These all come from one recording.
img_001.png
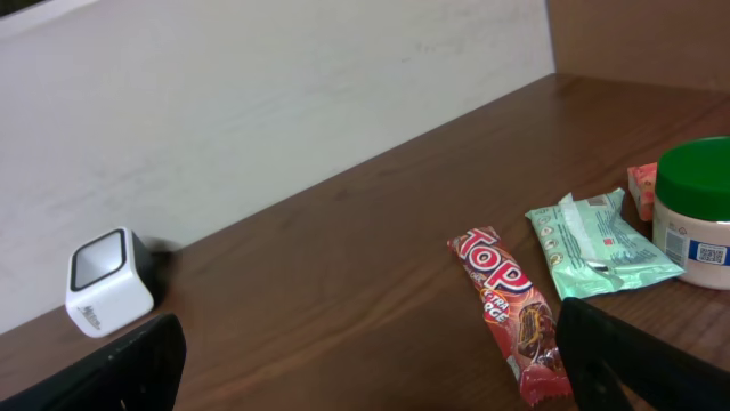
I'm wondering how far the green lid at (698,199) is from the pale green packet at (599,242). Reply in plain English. Around 6.7 centimeters.
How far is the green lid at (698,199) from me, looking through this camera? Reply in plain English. About 20.5 centimeters.
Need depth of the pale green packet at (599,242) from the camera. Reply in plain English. 26.3 centimeters.
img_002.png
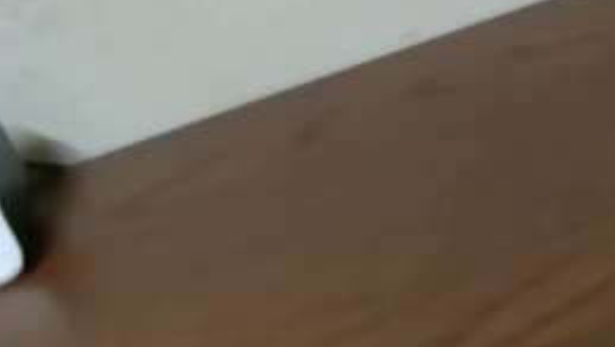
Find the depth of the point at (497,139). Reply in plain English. 44.8 centimeters.
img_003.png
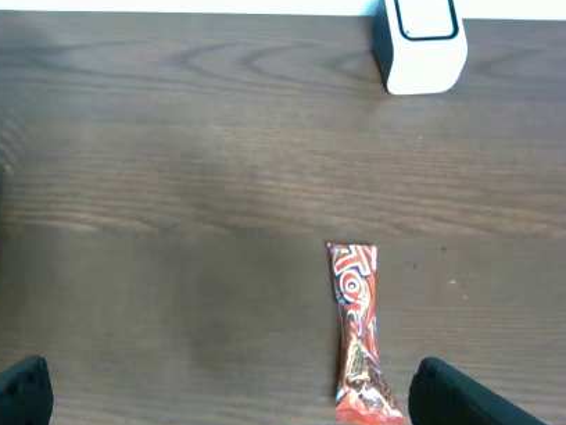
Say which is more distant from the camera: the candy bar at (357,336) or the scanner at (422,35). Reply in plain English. The scanner is the more distant one.
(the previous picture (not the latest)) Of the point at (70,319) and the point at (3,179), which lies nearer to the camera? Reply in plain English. The point at (70,319), by the look of it.
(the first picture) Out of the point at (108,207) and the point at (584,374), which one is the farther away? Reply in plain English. The point at (108,207) lies farther out.
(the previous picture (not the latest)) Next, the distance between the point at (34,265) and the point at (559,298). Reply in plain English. They're about 34.2 centimeters apart.
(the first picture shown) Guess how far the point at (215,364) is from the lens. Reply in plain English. Roughly 35.3 centimeters from the viewpoint.
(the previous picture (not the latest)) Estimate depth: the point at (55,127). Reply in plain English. Estimated at 61.5 centimeters.
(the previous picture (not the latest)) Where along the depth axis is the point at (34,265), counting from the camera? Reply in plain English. About 51.9 centimeters from the camera.
